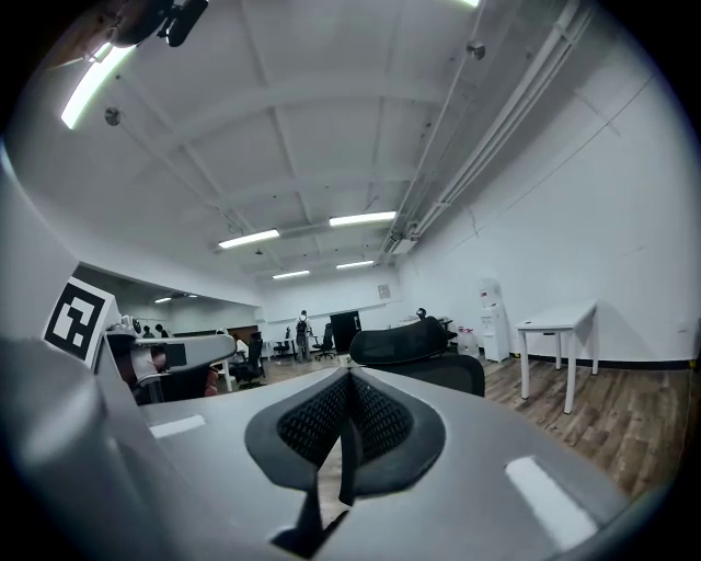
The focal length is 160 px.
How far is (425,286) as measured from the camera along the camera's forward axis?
446.1 centimetres

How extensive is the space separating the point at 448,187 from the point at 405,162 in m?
1.073

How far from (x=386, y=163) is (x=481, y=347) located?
3870mm

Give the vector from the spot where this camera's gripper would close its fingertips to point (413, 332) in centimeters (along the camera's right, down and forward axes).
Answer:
(25.2, 14.2, 49.1)

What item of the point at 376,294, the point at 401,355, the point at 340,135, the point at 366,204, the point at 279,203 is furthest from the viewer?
the point at 376,294

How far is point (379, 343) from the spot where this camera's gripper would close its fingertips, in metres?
0.577

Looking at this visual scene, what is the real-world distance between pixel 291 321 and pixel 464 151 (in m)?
6.309

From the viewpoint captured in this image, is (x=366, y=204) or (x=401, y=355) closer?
(x=401, y=355)

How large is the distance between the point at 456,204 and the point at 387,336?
11.223 ft

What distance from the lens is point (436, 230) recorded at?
361.8 centimetres

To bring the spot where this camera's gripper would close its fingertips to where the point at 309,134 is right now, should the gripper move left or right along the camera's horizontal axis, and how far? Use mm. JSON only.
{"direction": "left", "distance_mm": 588}

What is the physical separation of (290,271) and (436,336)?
5.534 meters

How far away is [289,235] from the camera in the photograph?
4.060m

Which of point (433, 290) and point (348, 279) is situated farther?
point (348, 279)

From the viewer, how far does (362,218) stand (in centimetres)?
288.7

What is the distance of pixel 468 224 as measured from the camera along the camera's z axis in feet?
8.549

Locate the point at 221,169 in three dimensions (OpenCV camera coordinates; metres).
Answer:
(-2.123, -1.872, 2.030)

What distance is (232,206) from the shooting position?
283.4 cm

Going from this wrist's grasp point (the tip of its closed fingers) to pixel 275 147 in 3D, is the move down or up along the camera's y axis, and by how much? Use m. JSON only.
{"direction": "up", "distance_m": 2.117}

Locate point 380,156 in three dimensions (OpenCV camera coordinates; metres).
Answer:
(0.552, -2.237, 2.512)

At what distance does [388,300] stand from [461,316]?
8.697 ft

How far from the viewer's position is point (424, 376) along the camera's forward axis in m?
0.489

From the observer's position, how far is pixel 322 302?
5.547 metres

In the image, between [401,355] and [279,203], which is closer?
[401,355]

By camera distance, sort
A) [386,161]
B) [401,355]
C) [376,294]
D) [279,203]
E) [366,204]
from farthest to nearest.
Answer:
1. [376,294]
2. [366,204]
3. [279,203]
4. [386,161]
5. [401,355]

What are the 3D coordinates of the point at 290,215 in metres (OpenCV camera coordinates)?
(-1.353, -1.532, 3.551)

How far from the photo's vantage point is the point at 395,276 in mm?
5678
